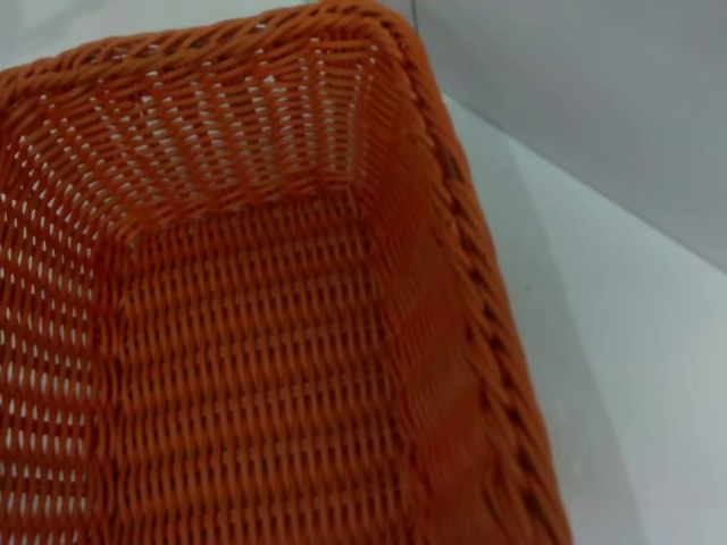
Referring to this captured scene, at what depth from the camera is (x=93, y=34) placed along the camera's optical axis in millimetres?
455

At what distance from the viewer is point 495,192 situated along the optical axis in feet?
1.201

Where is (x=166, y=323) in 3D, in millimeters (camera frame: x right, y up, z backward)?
(-104, -25, -351)

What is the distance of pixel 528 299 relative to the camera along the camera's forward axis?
13.21 inches

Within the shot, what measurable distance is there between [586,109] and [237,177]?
174 mm

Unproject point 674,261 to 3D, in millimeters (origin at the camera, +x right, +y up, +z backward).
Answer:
(145, 6, -333)

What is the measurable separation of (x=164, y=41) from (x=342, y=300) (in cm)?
14.3

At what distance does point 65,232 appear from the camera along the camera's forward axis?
13.40 inches

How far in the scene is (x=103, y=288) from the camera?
359 millimetres

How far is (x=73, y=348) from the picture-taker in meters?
0.332

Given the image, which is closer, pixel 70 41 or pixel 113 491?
pixel 113 491

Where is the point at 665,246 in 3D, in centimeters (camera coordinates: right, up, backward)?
(14.2, 1.3, -33.6)

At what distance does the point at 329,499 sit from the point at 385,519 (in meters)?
0.026

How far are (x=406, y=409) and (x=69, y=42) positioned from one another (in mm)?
336

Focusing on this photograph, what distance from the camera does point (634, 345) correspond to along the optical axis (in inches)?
12.51

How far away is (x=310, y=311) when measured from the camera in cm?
34.3

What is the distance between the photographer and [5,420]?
279mm

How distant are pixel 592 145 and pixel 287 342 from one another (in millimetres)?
172

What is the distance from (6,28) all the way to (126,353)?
0.895 feet

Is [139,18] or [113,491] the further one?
[139,18]
